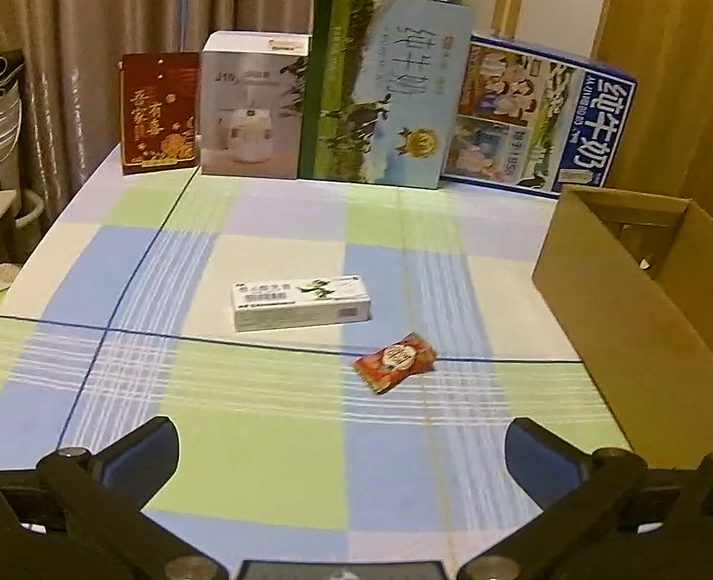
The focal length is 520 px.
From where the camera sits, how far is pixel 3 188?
128.7cm

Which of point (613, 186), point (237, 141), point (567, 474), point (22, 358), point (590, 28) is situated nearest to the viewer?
point (567, 474)

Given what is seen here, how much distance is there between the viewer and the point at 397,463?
373 mm

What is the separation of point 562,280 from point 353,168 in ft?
1.068

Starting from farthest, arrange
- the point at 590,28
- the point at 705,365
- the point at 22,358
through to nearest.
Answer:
the point at 590,28 → the point at 22,358 → the point at 705,365

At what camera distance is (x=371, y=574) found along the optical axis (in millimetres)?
60

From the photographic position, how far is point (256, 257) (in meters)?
0.552

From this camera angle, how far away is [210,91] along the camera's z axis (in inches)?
23.87

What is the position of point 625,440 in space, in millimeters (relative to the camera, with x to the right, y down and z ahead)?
(247, 136, 412)

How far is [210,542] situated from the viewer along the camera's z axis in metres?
0.300

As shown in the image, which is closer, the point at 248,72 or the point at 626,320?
the point at 626,320

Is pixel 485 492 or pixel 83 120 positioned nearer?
pixel 485 492

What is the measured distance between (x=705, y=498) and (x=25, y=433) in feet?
1.381

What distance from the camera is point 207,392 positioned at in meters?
0.402

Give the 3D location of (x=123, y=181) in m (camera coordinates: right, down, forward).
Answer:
(-0.315, -0.149, 0.642)

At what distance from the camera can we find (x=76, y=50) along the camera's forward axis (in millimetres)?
1297

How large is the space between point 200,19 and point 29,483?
4.990 ft

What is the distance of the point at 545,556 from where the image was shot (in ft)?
0.204

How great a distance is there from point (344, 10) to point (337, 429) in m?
0.472

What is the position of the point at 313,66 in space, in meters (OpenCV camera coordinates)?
(-0.052, -0.278, 0.601)

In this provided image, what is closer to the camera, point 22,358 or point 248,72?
point 22,358

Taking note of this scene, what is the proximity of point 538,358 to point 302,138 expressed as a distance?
409 mm

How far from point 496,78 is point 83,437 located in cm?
65.9
